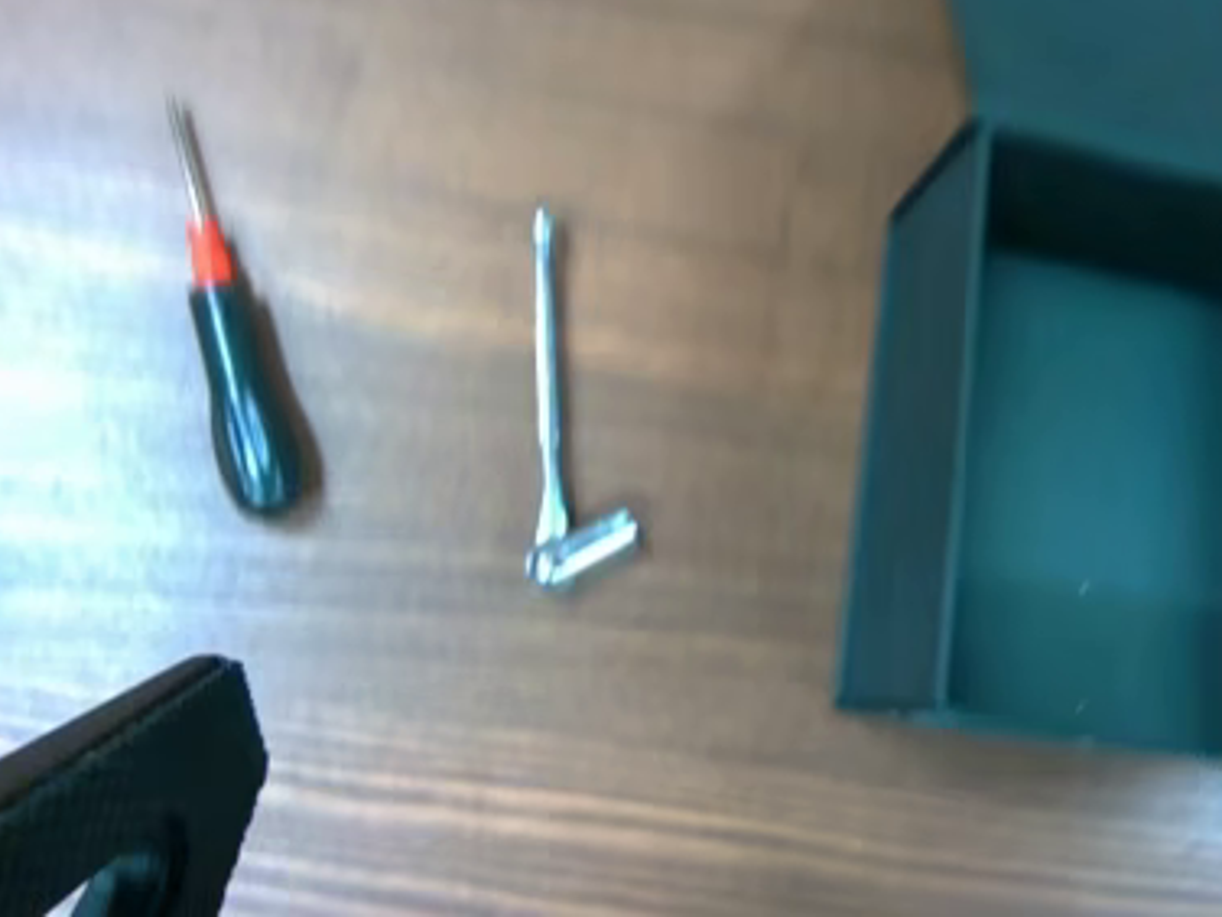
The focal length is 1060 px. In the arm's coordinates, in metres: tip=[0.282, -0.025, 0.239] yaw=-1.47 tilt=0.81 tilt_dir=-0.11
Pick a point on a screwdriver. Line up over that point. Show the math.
Screwdriver: pixel (248, 401)
Going straight down, the gripper lands at: (581, 697)
Error right in the image ≈ -0.105 m
Error up in the image ≈ 0.083 m
Image right, in the arm's axes = (cos(yaw), sin(yaw)) = (cos(-1.47), sin(-1.47)) = (0.101, -0.995)
Image up, in the arm's axes = (-sin(yaw), cos(yaw)) = (0.995, 0.101)
Move = error right × image right + error up × image up = -0.105 × (0.101, -0.995) + 0.083 × (0.995, 0.101) = (0.072, 0.113) m
Goal = tip + move = (0.282, -0.025) + (0.072, 0.113) = (0.354, 0.088) m
Length of the move = √(0.072² + 0.113²) = 0.134 m
Lined up before moving (within 0.02 m)? 0.134 ≥ 0.02, so no
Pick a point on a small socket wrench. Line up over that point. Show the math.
Small socket wrench: pixel (573, 554)
Going straight down, the gripper lands at: (581, 697)
Error right in the image ≈ -0.006 m
Error up in the image ≈ 0.043 m
Image right, in the arm's axes = (cos(yaw), sin(yaw)) = (cos(-1.47), sin(-1.47)) = (0.101, -0.995)
Image up, in the arm's axes = (-sin(yaw), cos(yaw)) = (0.995, 0.101)
Move = error right × image right + error up × image up = -0.006 × (0.101, -0.995) + 0.043 × (0.995, 0.101) = (0.042, 0.010) m
Goal = tip + move = (0.282, -0.025) + (0.042, 0.010) = (0.324, -0.015) m
Length of the move = √(0.042² + 0.010²) = 0.043 m
Lined up before moving (within 0.02 m)? 0.043 ≥ 0.02, so no
